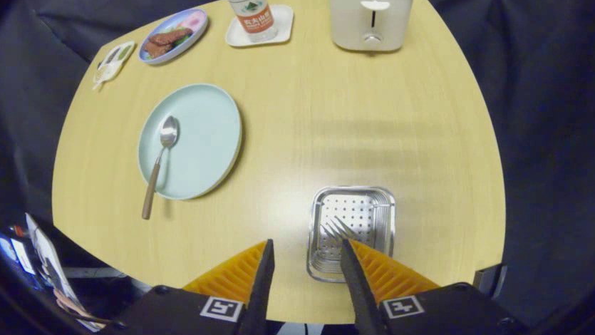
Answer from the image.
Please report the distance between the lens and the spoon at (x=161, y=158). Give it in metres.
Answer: about 0.361m
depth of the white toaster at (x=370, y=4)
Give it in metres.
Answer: about 0.215m
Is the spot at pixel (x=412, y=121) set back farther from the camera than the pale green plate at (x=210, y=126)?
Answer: no
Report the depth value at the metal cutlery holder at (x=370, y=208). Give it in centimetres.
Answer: about 28.5cm
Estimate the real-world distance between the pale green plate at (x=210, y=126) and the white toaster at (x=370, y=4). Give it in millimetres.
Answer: about 324mm
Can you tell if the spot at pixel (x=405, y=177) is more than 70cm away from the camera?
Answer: no
